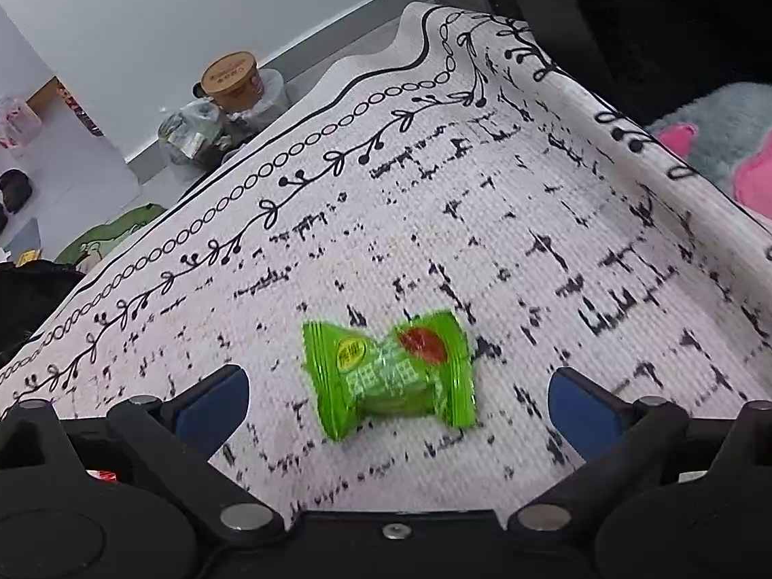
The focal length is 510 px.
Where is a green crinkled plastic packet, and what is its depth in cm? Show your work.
Location: (418, 370)
Endpoints: (312, 382), (471, 366)
Size in the image = sqrt((471 - 312)^2 + (382 - 366)^2) = 160 px
Real size ≈ 5.6 cm
Distance from the camera = focal length * real size / size in the image = 510 * 5.6 / 160 = 17.9 cm
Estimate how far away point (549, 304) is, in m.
0.181
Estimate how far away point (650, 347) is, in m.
0.156
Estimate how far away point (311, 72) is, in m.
1.215
